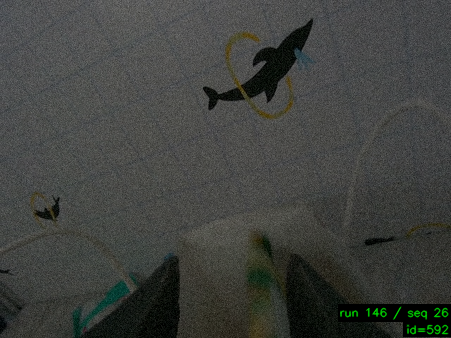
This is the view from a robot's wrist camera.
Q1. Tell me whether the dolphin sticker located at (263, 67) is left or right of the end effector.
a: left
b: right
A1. b

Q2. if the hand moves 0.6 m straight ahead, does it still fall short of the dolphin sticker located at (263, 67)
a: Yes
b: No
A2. b

